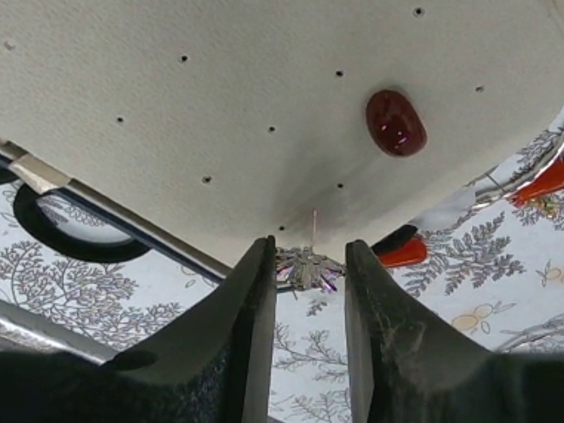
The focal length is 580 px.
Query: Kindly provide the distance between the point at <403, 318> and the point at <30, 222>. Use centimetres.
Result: 13.3
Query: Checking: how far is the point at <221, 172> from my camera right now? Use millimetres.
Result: 139
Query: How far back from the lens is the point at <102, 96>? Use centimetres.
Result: 12.2
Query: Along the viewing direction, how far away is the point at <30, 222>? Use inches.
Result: 7.2
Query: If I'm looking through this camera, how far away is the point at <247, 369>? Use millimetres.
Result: 101
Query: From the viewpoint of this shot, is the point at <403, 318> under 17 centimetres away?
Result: Yes
